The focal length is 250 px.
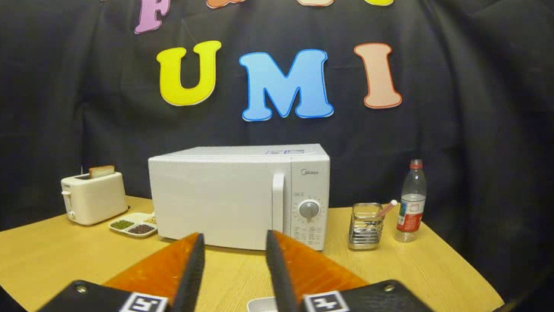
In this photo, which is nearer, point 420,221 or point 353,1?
point 420,221

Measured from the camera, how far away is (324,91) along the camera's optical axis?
0.898m

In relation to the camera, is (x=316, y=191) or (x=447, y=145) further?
(x=447, y=145)

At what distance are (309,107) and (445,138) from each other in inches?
22.93

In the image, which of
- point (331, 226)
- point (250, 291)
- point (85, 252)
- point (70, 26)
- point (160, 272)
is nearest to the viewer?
point (160, 272)

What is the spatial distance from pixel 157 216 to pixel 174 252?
0.498m

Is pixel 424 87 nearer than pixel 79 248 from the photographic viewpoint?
No

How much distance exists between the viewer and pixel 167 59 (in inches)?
36.98

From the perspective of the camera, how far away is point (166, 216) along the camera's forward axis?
21.00 inches

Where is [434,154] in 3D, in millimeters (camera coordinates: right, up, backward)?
(630, -10, -849)

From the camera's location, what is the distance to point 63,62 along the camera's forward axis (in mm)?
785

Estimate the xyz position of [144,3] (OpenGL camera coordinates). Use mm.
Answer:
(-674, 924, -931)

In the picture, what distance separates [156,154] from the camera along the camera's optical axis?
971mm

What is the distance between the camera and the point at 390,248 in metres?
0.488

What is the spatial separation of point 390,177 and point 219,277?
2.417 ft

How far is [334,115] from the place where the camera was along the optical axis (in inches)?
35.44

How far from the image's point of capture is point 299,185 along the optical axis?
482mm

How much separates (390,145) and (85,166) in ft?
4.497

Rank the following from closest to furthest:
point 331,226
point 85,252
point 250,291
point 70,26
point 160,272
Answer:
point 160,272
point 250,291
point 85,252
point 331,226
point 70,26

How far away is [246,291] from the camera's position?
1.236 ft

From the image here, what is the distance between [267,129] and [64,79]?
1019 mm

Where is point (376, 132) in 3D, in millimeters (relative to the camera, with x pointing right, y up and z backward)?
(380, 92, -886)
